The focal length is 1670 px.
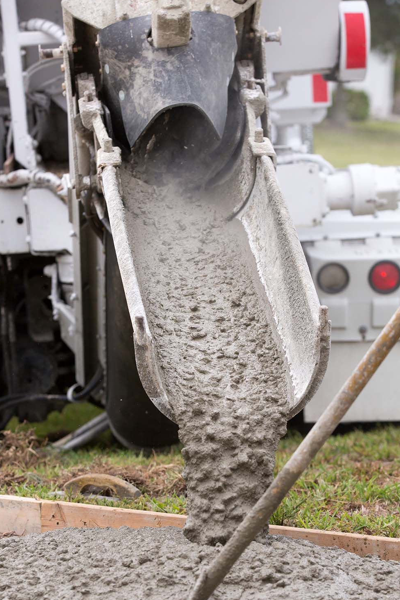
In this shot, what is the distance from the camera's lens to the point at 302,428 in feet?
30.7

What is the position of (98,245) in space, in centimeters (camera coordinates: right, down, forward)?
(-42, -23, 694)

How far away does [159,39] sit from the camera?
5438mm

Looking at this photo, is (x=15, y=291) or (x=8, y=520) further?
(x=15, y=291)

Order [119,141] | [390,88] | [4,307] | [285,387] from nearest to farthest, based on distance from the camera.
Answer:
[285,387], [119,141], [4,307], [390,88]

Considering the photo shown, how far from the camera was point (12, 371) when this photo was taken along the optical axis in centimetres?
947

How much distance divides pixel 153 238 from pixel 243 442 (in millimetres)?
1335

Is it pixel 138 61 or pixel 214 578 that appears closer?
pixel 214 578

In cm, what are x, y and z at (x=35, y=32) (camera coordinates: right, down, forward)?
(-73, -118, 739)

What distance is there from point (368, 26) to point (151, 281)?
3393 mm

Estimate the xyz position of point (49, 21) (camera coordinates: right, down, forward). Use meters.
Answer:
(-0.69, -1.28, 7.64)

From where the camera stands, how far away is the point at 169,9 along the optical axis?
532cm

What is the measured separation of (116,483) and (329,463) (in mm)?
1728

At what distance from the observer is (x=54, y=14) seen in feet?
26.5

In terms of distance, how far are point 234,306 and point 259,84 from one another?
1119 mm

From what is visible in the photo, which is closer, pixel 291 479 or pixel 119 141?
pixel 291 479

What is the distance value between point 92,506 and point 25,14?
3.45 metres

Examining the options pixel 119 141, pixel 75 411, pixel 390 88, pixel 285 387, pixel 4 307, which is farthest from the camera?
pixel 390 88

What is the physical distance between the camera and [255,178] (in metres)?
5.84

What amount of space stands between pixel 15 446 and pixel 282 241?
274cm

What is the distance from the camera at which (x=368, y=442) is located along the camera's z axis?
8.34 m

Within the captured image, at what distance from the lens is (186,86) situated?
5481 millimetres

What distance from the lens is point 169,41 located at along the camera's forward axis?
215 inches
